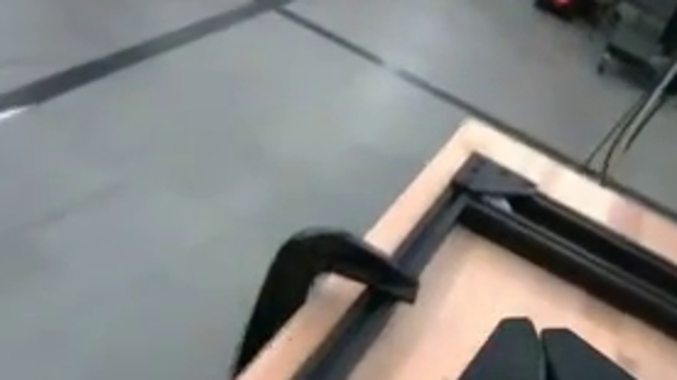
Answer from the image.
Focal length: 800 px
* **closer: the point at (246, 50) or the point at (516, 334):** the point at (516, 334)
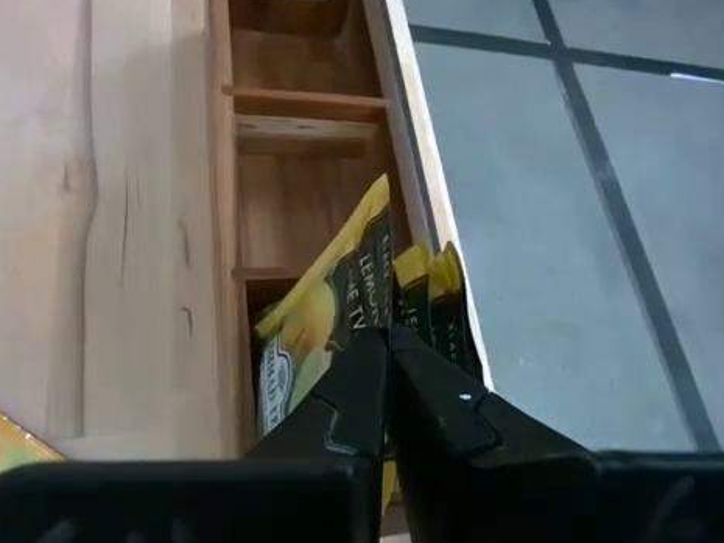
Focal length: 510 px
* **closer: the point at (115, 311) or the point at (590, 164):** the point at (115, 311)
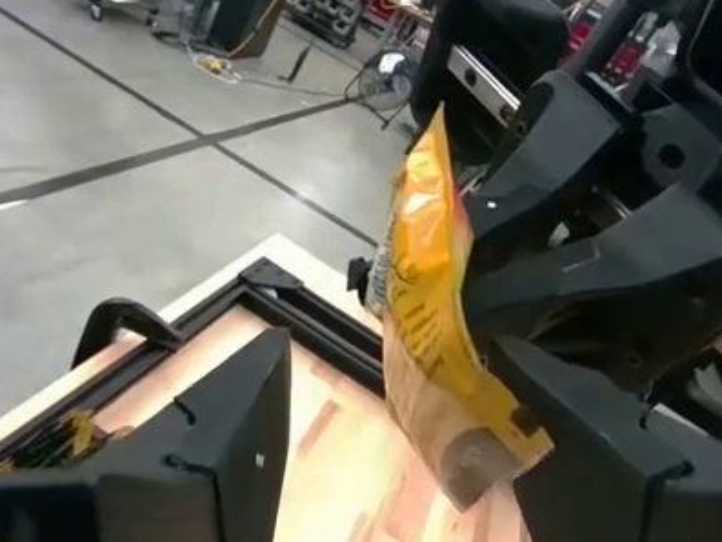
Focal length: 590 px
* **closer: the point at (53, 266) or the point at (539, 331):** the point at (539, 331)
